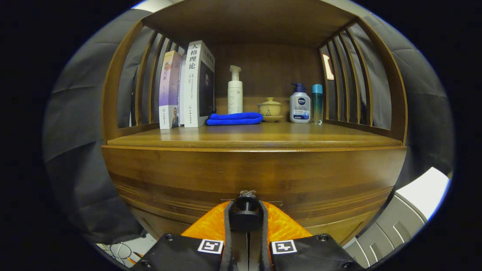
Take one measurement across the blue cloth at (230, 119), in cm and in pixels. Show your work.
True size ~ 13.2 cm
Edges: (207, 120), (262, 118)
Apparent size = sqrt((262 - 207)**2 + (120 - 118)**2) = 55 px
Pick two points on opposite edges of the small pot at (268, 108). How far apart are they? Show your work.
True size ~ 6.8 cm
Edges: (257, 106), (281, 106)
Apparent size = 281 - 257 = 24 px
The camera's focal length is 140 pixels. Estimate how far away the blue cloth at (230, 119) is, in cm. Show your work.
Distance from the camera = focal length * true size / apparent size = 140 * 13.2 / 55 = 33.6 cm
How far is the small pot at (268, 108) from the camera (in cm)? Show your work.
Distance from the camera = focal length * true size / apparent size = 140 * 6.8 / 24 = 39.7 cm
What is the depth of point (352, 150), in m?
0.140
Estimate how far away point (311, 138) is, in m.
0.167
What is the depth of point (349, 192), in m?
0.153
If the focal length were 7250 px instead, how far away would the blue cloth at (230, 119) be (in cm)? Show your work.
Distance from the camera = focal length * true size / apparent size = 7250 * 13.2 / 55 = 1740.0 cm
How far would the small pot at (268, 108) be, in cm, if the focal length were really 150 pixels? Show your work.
Distance from the camera = focal length * true size / apparent size = 150 * 6.8 / 24 = 42.5 cm
